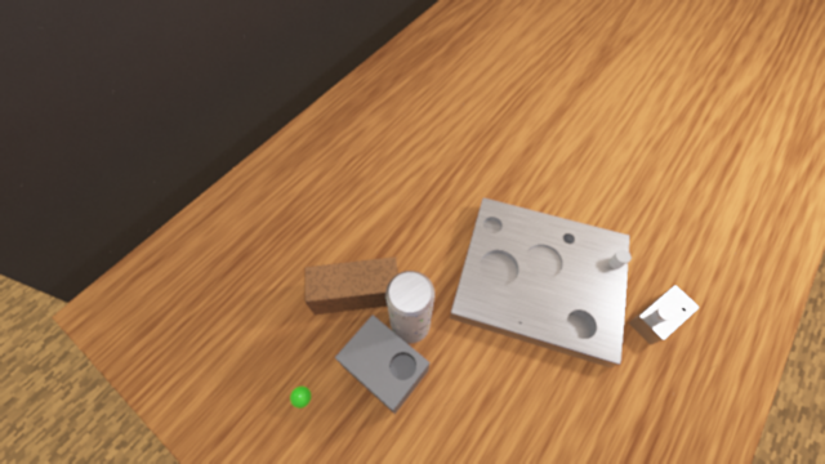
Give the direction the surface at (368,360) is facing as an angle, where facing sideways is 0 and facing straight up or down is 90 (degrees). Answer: around 90°
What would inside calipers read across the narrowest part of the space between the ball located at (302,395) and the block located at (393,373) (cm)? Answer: around 4.8 centimeters
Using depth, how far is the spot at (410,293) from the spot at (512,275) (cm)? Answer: around 19.8 centimeters
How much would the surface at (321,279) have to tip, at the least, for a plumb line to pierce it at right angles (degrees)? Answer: around 0°
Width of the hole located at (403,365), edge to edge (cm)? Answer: around 3.1 centimeters
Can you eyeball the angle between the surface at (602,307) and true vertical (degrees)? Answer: around 90°
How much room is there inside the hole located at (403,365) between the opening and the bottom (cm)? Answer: around 1.6 centimeters
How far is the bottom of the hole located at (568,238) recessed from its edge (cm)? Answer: around 1.8 centimeters
